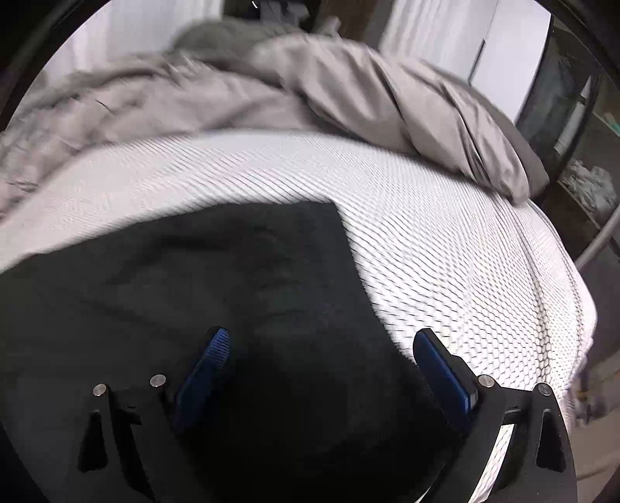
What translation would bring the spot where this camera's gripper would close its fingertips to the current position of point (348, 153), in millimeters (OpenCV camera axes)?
(52, -242, 270)

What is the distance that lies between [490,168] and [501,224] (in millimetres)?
114

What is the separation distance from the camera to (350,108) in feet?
1.237

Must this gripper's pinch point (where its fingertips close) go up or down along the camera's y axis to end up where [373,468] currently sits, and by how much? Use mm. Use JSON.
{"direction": "down", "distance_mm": 44}

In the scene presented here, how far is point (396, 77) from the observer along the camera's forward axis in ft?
1.063

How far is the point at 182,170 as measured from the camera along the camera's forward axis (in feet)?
0.981

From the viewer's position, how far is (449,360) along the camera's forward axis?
0.076m

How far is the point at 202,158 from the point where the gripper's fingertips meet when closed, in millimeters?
343

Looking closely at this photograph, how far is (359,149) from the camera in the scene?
417mm

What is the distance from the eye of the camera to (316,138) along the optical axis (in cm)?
42.5

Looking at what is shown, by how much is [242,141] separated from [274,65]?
20.7 cm

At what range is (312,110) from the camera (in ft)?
1.343

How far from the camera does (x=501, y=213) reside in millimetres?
362

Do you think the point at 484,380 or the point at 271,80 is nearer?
the point at 484,380

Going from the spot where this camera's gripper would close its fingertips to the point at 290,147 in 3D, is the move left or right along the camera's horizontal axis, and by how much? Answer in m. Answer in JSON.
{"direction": "left", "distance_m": 0.051}

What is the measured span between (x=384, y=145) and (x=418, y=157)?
0.248 feet

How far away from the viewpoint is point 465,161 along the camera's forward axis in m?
0.362

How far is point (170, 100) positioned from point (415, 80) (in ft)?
1.694

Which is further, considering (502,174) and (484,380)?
(502,174)

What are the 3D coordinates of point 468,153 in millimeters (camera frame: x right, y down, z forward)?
(282, -214, 350)

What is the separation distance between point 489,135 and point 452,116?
84 millimetres

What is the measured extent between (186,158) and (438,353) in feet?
1.377

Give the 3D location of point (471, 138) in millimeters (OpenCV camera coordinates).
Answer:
(287, -241, 334)

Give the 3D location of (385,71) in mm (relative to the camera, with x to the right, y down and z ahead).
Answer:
(123, -360, 319)
